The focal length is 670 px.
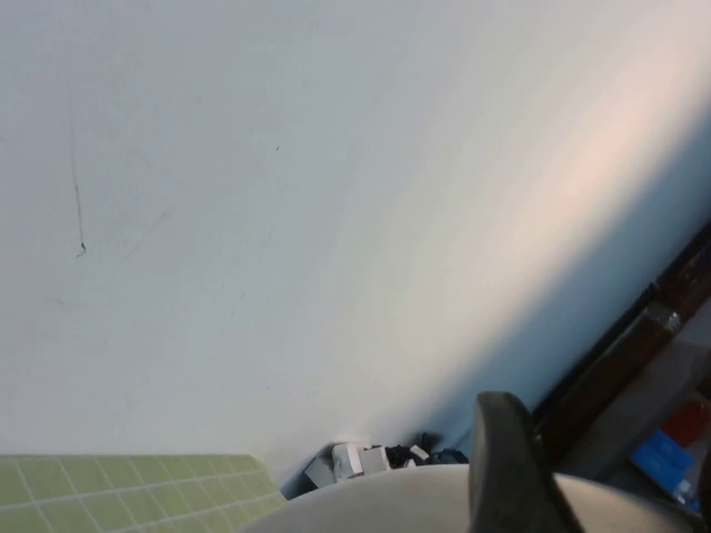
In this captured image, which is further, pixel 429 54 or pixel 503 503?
pixel 429 54

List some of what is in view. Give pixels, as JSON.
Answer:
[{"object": "pot lid", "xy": [388, 505]}]

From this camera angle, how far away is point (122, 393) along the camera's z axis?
48.3 cm

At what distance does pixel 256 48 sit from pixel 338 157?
4.71 inches

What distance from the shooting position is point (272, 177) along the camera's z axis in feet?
1.49

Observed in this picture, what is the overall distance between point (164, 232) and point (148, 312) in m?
0.06

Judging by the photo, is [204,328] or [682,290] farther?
[682,290]

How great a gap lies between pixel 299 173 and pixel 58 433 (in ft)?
0.80

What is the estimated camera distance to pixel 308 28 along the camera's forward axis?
1.310 ft

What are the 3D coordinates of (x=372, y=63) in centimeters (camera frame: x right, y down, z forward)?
(1.4, -14.2, 45.2)

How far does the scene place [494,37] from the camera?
1.725ft

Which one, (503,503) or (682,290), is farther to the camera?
(682,290)

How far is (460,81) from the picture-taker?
0.53 meters

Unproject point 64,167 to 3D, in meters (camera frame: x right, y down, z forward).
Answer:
(-0.148, -0.056, 0.350)

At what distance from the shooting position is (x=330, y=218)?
52.2cm

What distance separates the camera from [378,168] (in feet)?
1.72

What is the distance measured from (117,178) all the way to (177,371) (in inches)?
7.30

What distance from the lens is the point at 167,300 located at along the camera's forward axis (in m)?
0.46
